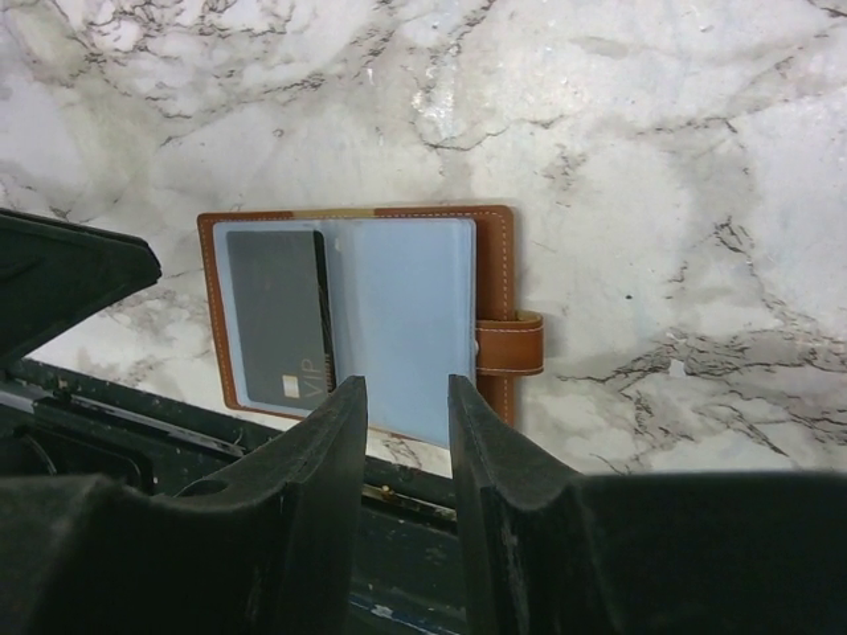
**Question:** In standard image coordinates, is the x value of the grey credit card located at [278, 267] greater than half the image width?
**Answer:** no

**Question:** To close up the packing gap between the gripper and the grey credit card located at [278, 267], which direction should the grey credit card located at [278, 267] be pushed, as seen from the camera, left or right?
**Answer:** right

